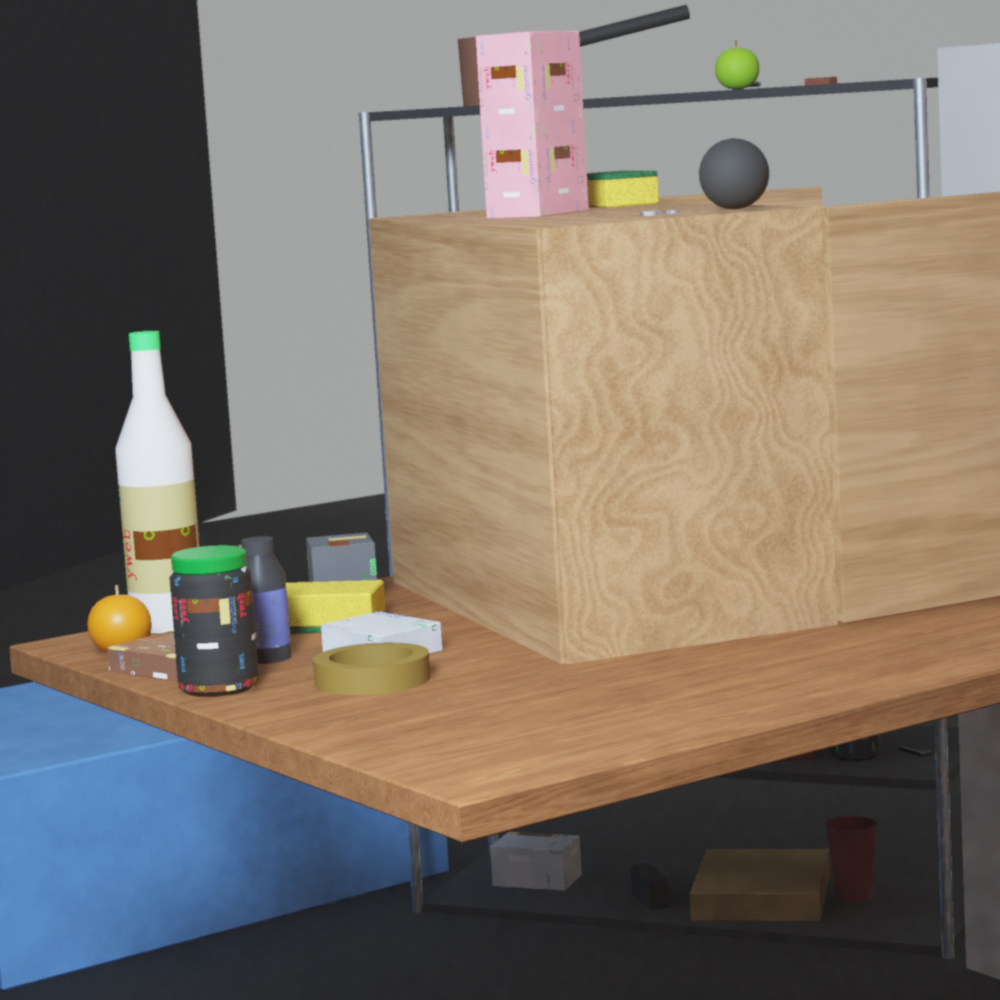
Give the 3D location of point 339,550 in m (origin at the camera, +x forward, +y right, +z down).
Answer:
(2.550, -0.166, 0.052)

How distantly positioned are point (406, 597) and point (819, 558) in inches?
19.18

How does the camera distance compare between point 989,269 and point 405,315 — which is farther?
point 405,315

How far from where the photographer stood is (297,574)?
21.363ft

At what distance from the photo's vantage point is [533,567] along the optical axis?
2.29 meters

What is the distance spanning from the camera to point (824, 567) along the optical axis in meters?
2.33

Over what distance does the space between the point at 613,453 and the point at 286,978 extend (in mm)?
1460

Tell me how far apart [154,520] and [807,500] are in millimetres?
657

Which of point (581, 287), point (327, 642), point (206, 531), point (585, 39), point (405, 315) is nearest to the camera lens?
point (581, 287)

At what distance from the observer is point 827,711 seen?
6.616 feet

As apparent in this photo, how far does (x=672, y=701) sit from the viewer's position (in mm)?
2081

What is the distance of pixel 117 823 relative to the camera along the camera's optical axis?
353.7 cm

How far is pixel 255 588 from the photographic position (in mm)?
2309

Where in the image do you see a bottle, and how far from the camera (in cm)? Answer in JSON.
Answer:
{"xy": [268, 601], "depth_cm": 231.3}

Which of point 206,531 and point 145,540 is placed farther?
point 206,531

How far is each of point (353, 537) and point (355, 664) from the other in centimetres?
35.4

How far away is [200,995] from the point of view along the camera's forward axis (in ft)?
11.15

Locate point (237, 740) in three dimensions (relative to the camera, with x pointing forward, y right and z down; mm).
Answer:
(2091, -223, 204)
